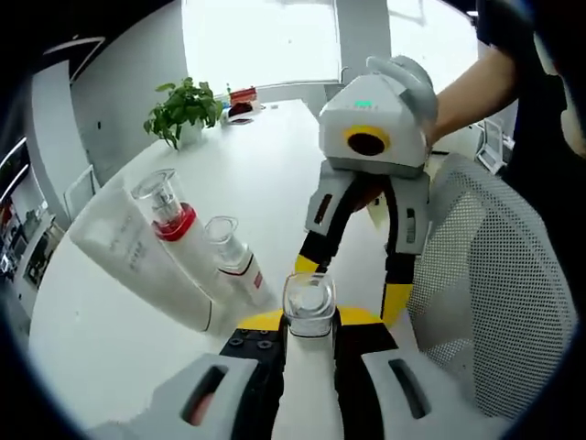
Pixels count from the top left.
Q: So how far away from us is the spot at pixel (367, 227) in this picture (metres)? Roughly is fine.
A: Maybe 0.30 m.
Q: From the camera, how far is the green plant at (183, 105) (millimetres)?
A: It's roughly 609 mm from the lens.
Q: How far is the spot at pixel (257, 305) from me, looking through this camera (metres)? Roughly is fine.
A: The spot at pixel (257, 305) sits about 0.21 m away.
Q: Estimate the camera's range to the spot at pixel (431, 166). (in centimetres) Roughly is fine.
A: It's about 201 cm away.
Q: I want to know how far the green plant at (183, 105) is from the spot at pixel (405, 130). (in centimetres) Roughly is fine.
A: Close to 86 cm.
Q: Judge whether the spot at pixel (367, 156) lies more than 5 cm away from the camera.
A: yes
